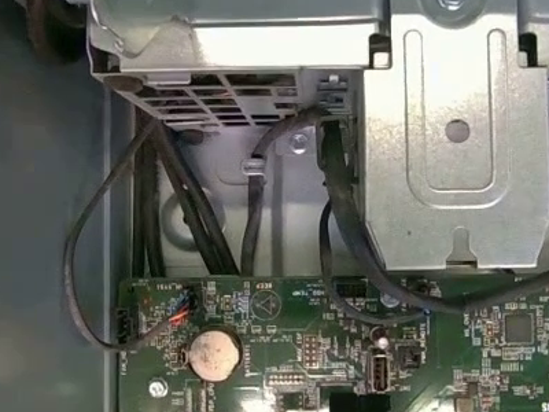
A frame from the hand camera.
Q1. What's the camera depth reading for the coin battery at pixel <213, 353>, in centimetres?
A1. 21.7 cm

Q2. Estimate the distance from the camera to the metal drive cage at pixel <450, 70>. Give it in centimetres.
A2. 13.8 cm

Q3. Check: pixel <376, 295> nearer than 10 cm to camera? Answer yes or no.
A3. No

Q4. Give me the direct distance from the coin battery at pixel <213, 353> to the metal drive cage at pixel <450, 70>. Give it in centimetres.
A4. 14.0 cm

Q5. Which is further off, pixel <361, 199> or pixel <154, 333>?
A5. Pixel <154, 333>

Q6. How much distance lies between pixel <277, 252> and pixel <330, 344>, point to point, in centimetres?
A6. 4.5 cm

